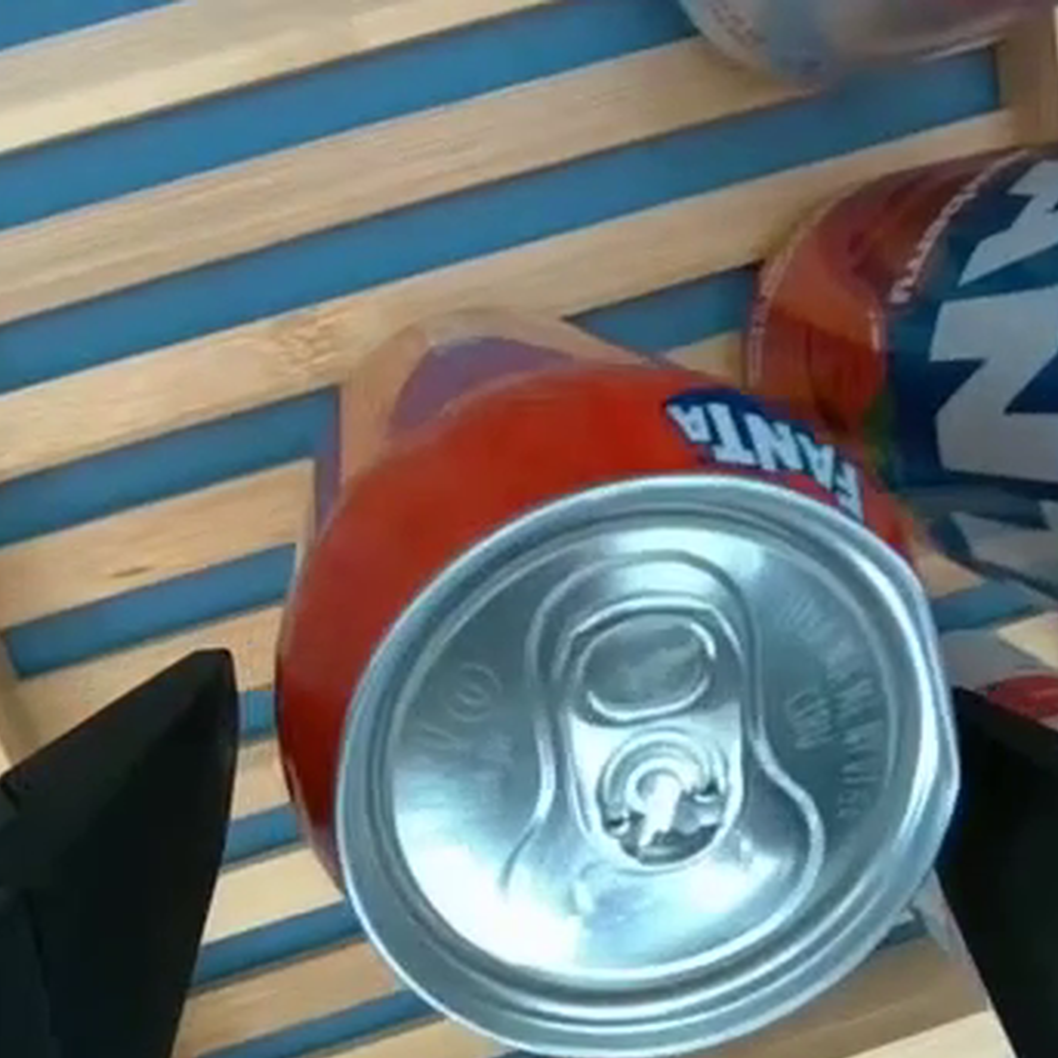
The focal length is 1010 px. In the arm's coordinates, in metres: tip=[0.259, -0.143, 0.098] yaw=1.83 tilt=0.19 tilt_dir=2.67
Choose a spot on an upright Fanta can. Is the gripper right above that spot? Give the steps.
Upright Fanta can: at (621, 769)
Where the gripper would land: (596, 732)
Error right in the picture ≈ -0.003 m
Error up in the picture ≈ 0.007 m (measured parallel to the ground, though from here the point appears below the landing spot)
Picture right, in the arm's axes = (cos(yaw), sin(yaw)) = (cos(1.83), sin(1.83)) = (-0.256, 0.967)
Picture up, in the arm's axes = (-sin(yaw), cos(yaw)) = (-0.967, -0.256)
Move = error right · picture right + error up · picture up = -0.003 · (-0.256, 0.967) + 0.007 · (-0.967, -0.256) = (-0.006, -0.005) m
Goal = tip + move = (0.259, -0.143) + (-0.006, -0.005) = (0.253, -0.148) m
Distance to move = √((-0.006)² + (-0.005)²) = 0.008 m
Lined up (within 0.02 m)? 0.008 < 0.02, so yes
